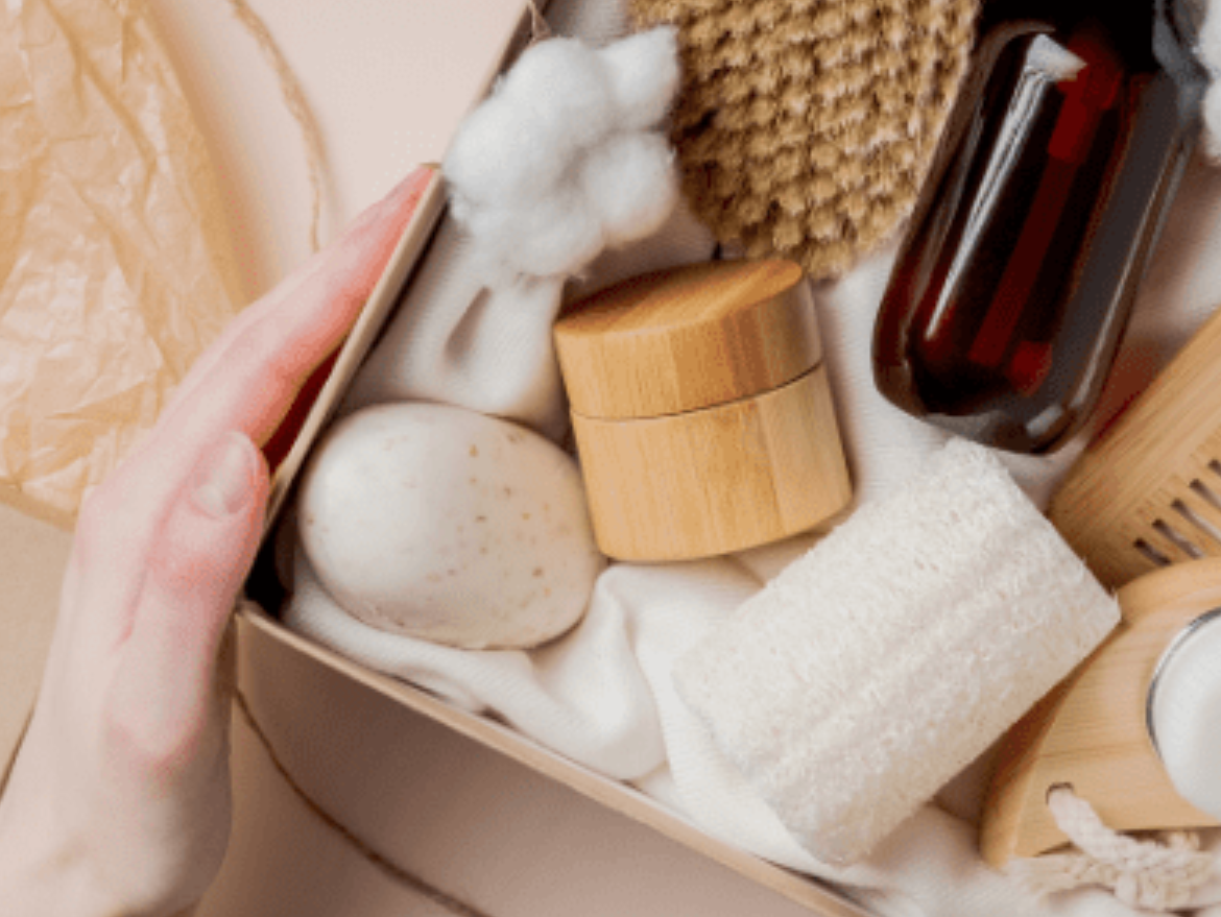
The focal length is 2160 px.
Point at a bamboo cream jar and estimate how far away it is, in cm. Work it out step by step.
Pixel: (702, 411)
Edge pixels: (674, 270), (731, 552)
Span in pixels = sqrt((731 - 674)^2 + (552 - 270)^2) = 288 px
Actual span: about 5.5 cm
Distance = focal length * actual span / span in pixels = 2160 * 5.5 / 288 = 41.2 cm
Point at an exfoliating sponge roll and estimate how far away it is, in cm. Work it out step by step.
Pixel: (896, 652)
Edge pixels: (746, 777), (1047, 524)
Span in pixels = sqrt((1047 - 746)^2 + (777 - 524)^2) = 393 px
Actual span: about 7.4 cm
Distance = focal length * actual span / span in pixels = 2160 * 7.4 / 393 = 40.7 cm
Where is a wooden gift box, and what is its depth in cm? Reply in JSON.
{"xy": [796, 887], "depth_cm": 41.0}
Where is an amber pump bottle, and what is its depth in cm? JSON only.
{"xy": [1062, 151], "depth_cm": 41.2}
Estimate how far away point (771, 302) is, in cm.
41.2
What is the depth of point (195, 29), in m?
0.504
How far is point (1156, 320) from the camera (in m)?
0.447
